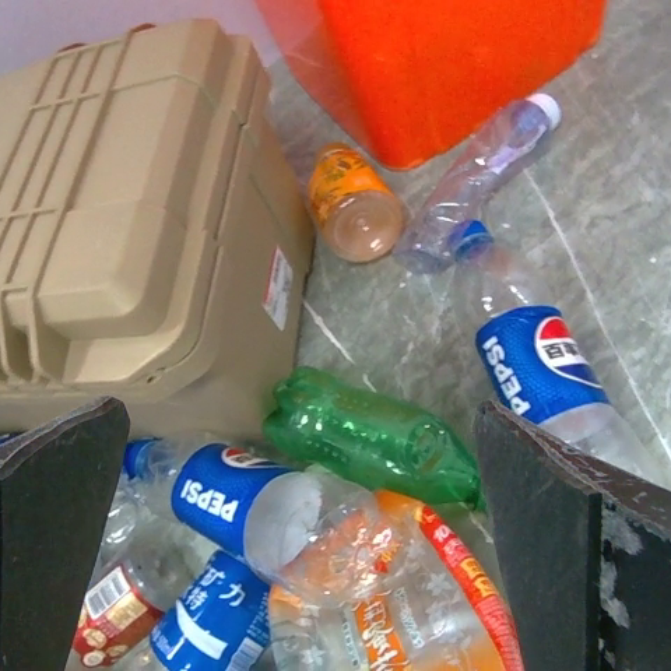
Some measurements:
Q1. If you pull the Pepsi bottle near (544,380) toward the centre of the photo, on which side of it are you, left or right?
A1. left

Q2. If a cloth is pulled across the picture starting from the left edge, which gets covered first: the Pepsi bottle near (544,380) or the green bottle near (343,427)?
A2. the green bottle

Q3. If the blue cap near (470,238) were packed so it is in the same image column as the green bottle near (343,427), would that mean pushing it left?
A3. yes

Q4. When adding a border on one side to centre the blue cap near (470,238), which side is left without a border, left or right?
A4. left

